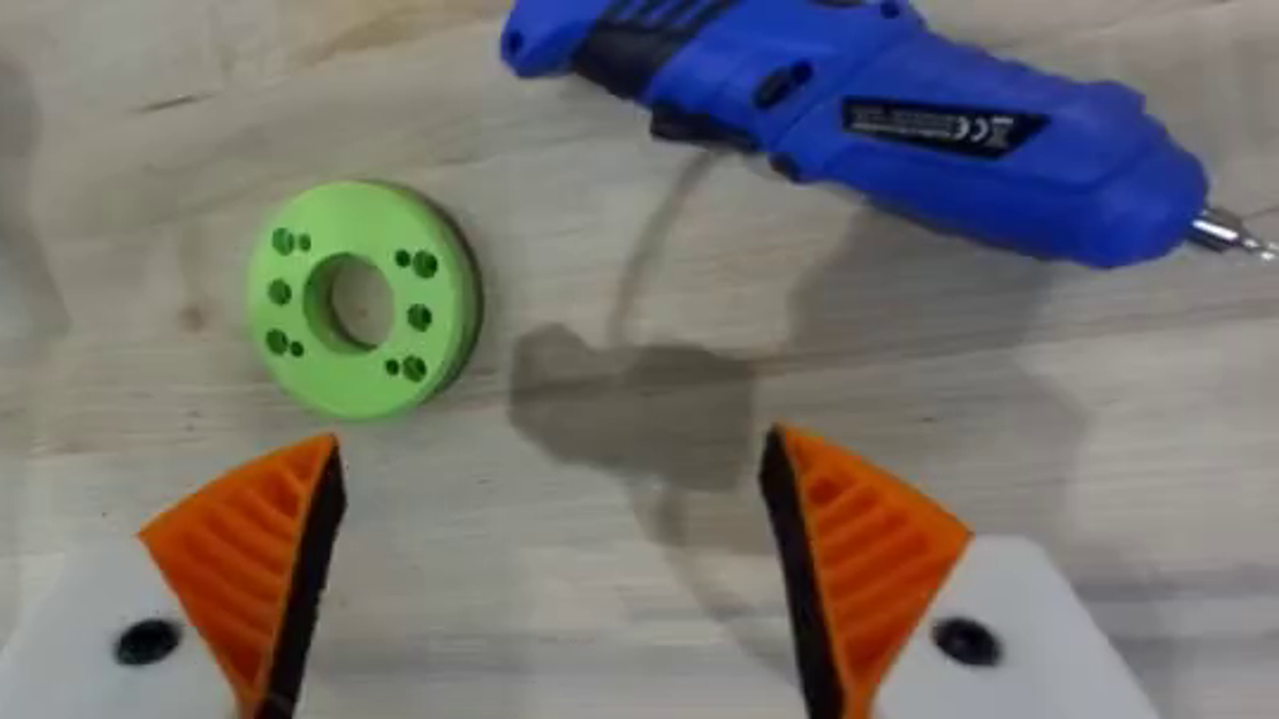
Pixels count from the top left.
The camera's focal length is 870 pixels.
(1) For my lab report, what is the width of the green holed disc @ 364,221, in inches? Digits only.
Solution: 3.6
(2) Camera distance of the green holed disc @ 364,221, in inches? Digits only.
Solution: 12.4
